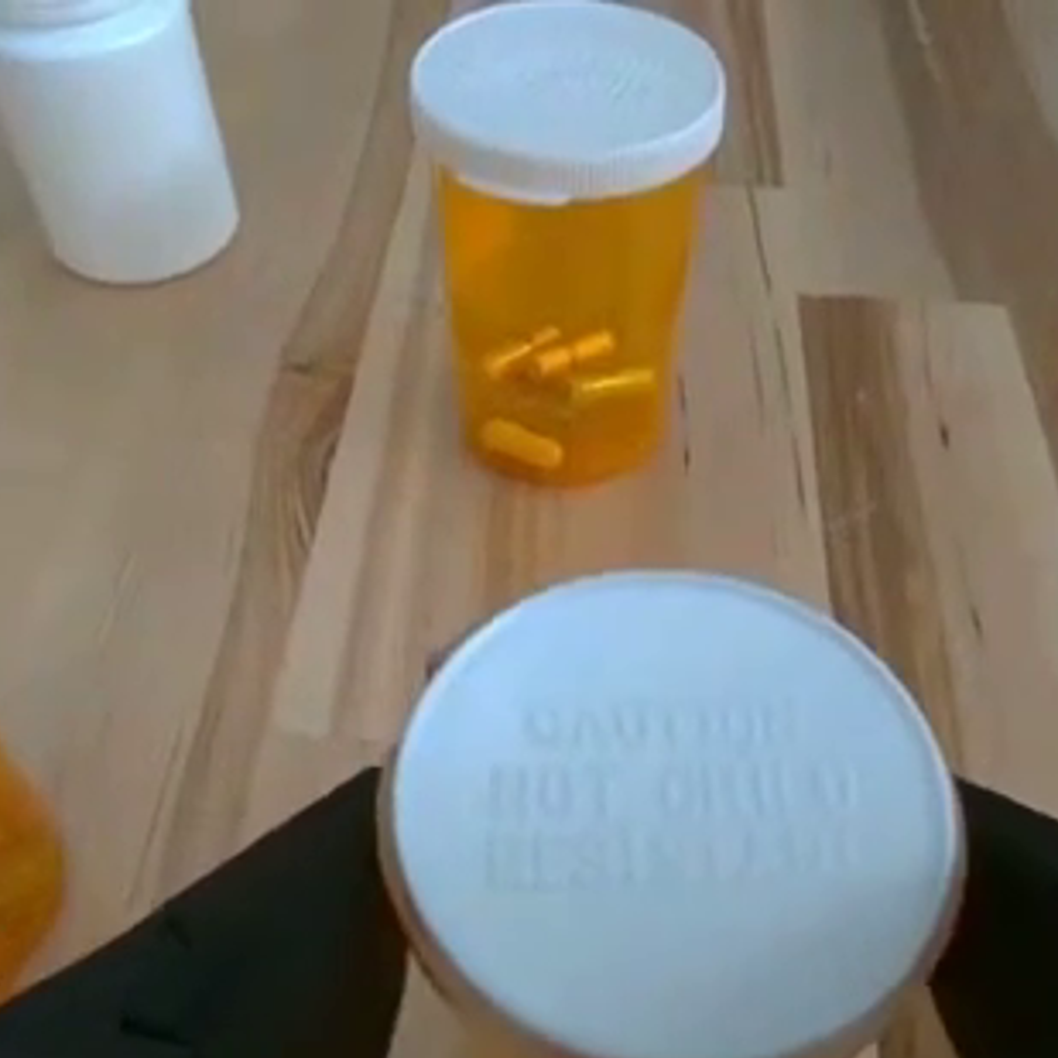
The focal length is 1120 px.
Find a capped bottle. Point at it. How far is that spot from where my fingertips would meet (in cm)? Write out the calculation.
Where the fingertips would meet: pixel (676, 811), depth ≈ 10.9 cm
Capped bottle: pixel (672, 823), depth ≈ 8.8 cm
Forward = object depth − fingertip depth = 8.8 − 10.9 = -2.1 cm
Right of the fingertips ≈ -0.2 cm
Down from the fingertips ≈ -0.3 cm
Straight-line distance = √(forward² + right² + down²) = √((-2.1)² + (-0.2)² + (-0.3)²) = 2.1 cm
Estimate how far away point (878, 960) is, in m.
0.083
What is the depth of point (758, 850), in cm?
8.7
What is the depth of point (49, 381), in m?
0.214
